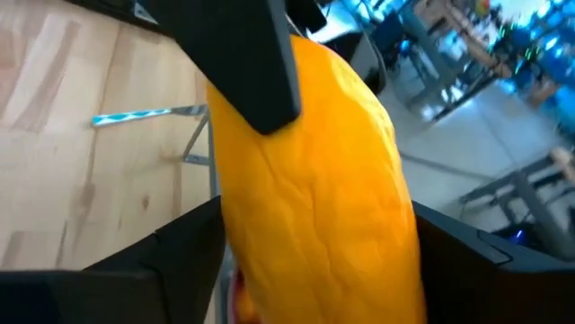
distance from camera to the point at x=181, y=238?
1) 38mm 2) 138mm 3) 72mm
=> 3)
How far from the camera would you say the point at x=225, y=274 is?
1) 270mm 2) 183mm 3) 398mm
=> 1)
Which one is more distant from the lens: the point at x=569, y=193 or the point at x=308, y=251?
1) the point at x=569, y=193 2) the point at x=308, y=251
=> 1)
